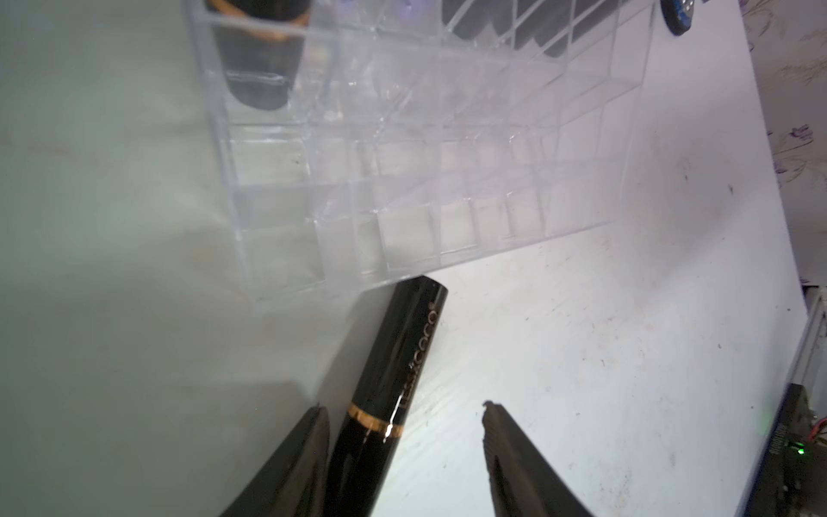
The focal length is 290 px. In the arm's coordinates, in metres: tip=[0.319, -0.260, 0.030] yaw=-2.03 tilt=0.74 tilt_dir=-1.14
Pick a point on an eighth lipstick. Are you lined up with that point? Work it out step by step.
Eighth lipstick: at (393, 380)
Going straight down, the gripper lands at: (402, 413)
Offset right in the picture ≈ -0.003 m
Offset up in the picture ≈ 0.011 m
Picture right, in the arm's axes = (cos(yaw), sin(yaw)) = (cos(-2.03), sin(-2.03)) = (-0.443, -0.896)
Picture up, in the arm's axes = (-sin(yaw), cos(yaw)) = (0.896, -0.443)
Move = offset right × picture right + offset up × picture up = -0.003 × (-0.443, -0.896) + 0.011 × (0.896, -0.443) = (0.011, -0.002) m
New position = tip + move = (0.319, -0.260) + (0.011, -0.002) = (0.330, -0.262) m
Length of the move = √(0.011² + (-0.002)²) = 0.011 m
Lined up (within 0.02 m)? 0.011 < 0.02, so yes
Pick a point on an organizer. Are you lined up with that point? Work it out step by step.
Organizer: at (447, 224)
Going straight down, the gripper lands at: (402, 413)
Offset right in the picture ≈ 0.029 m
Offset up in the picture ≈ 0.066 m
Picture right, in the arm's axes = (cos(yaw), sin(yaw)) = (cos(-2.03), sin(-2.03)) = (-0.443, -0.896)
Picture up, in the arm's axes = (-sin(yaw), cos(yaw)) = (0.896, -0.443)
Move = offset right × picture right + offset up × picture up = 0.029 × (-0.443, -0.896) + 0.066 × (0.896, -0.443) = (0.046, -0.055) m
New position = tip + move = (0.319, -0.260) + (0.046, -0.055) = (0.365, -0.315) m
Length of the move = √(0.046² + (-0.055)²) = 0.072 m
Lined up (within 0.02 m)? 0.072 ≥ 0.02, so no
